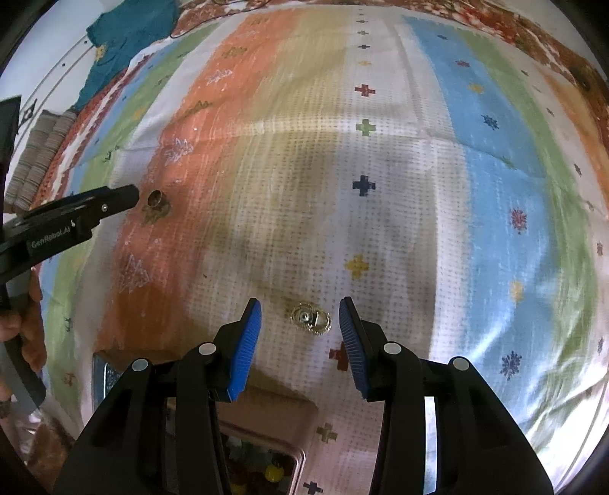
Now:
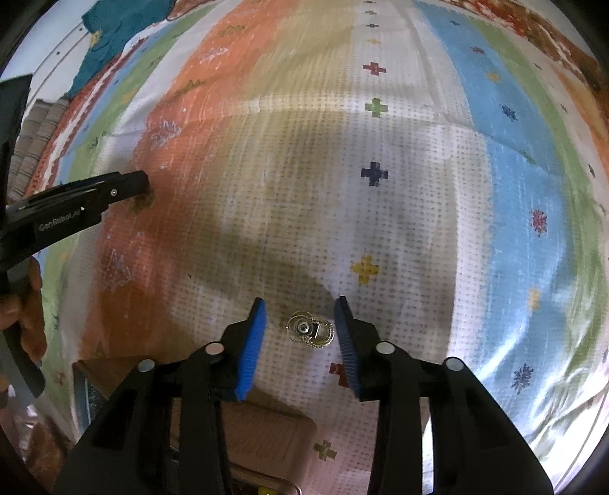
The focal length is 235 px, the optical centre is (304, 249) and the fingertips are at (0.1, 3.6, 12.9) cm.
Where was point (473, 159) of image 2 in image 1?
[452, 168]
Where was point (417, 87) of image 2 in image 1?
[403, 105]
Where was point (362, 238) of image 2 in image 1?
[354, 239]
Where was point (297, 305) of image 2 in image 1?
[300, 298]
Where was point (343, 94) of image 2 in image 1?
[337, 116]
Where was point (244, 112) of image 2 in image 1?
[250, 133]
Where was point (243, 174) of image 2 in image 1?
[251, 188]
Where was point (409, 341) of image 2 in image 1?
[398, 327]
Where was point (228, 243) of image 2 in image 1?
[239, 247]
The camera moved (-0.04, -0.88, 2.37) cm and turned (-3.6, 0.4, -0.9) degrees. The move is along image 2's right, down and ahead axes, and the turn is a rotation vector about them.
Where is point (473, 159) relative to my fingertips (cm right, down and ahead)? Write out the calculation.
Match in image 1: (452, 168)
Lens distortion: too large to triangulate
Depth by eye ≈ 12.3 cm
Right of the camera ≈ 11.8 cm
Down from the camera ≈ -6.3 cm
From the fingertips = (right, down, depth) − fingertips = (11.8, -6.3, 12.3) − (0.1, 3.6, 12.9) = (11.7, -9.9, -0.6) cm
Between the fingers? no
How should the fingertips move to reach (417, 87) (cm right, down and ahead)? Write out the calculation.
Match in image 1: (403, 105)
Lens distortion: too large to triangulate
Depth by eye ≈ 14.1 cm
Right of the camera ≈ 9.3 cm
Down from the camera ≈ -13.3 cm
From the fingertips = (right, down, depth) − fingertips = (9.3, -13.3, 14.1) − (0.1, 3.6, 12.9) = (9.2, -16.9, 1.2) cm
Between the fingers? no
